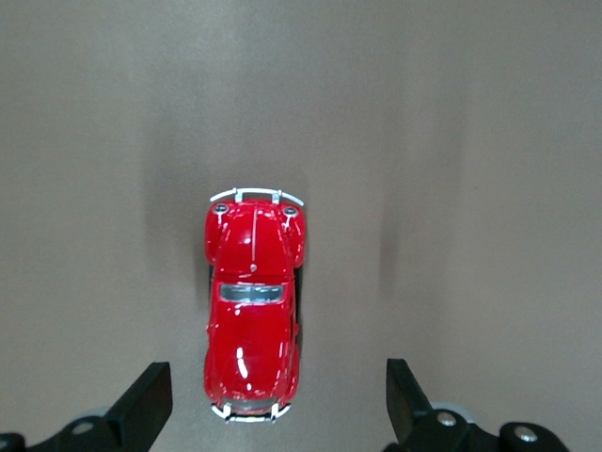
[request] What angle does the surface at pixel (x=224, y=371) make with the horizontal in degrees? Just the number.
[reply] 17
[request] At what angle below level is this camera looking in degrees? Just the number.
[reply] 81
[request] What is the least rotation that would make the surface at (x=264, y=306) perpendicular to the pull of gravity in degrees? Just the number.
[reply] 11
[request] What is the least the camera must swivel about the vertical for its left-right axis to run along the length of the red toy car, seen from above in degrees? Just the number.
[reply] 88
